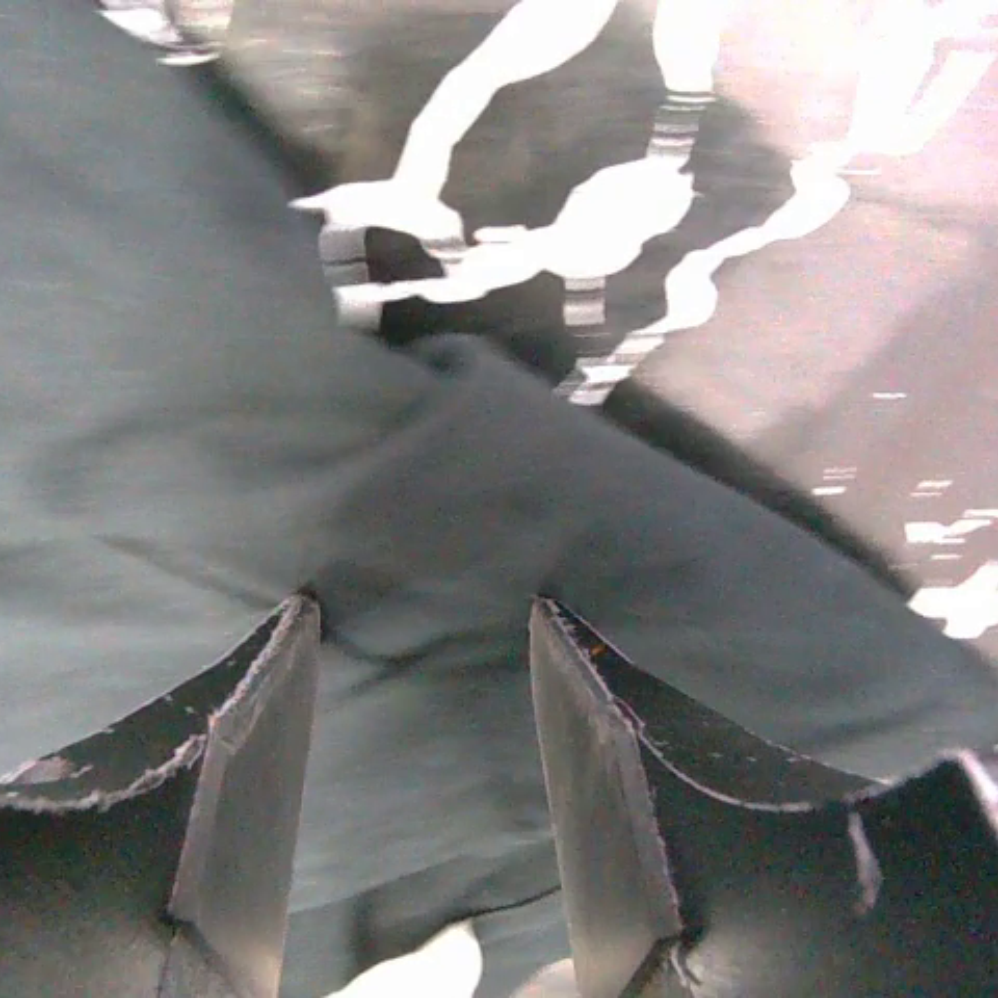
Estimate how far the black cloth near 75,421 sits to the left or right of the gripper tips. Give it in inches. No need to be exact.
Left 2 in

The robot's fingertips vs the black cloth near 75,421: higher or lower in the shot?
Lower

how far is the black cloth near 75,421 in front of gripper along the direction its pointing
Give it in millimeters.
13 mm

